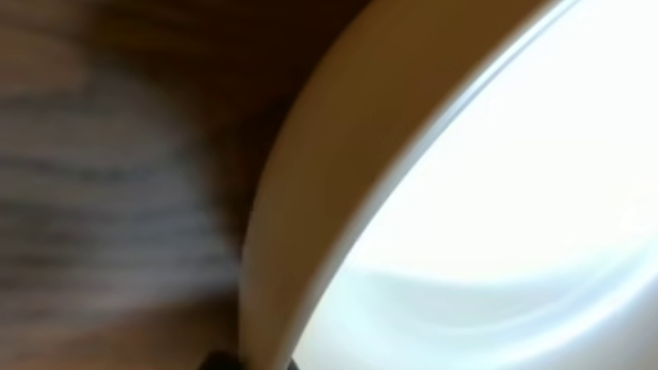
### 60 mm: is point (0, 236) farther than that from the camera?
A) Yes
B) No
A

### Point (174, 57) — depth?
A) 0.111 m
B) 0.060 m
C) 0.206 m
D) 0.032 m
A

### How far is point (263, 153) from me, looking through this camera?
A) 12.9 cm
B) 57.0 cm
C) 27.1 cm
A

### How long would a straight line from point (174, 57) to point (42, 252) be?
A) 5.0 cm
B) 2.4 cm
A

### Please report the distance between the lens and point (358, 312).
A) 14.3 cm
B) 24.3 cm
A

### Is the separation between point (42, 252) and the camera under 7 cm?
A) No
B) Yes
A

